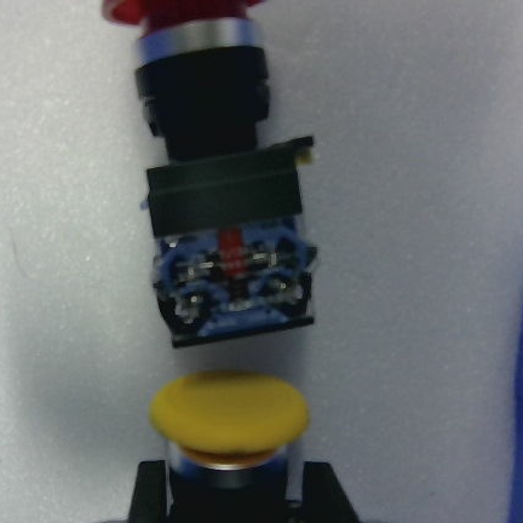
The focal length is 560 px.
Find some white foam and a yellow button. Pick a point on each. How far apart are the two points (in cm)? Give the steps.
White foam: pixel (426, 97), depth ~ 14.5 cm
Yellow button: pixel (216, 412), depth ~ 13.2 cm
Gap in the image plane ~ 9.6 cm
Depth gap = 14.5 - 13.2 = 1.3 cm
Straight-line distance = sqrt(gap in the image plane**2 + depth gap**2) = sqrt(9.6**2 + 1.3**2) = 9.7 cm
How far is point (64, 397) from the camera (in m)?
0.158
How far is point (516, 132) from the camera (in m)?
0.147
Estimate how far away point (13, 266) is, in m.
0.151
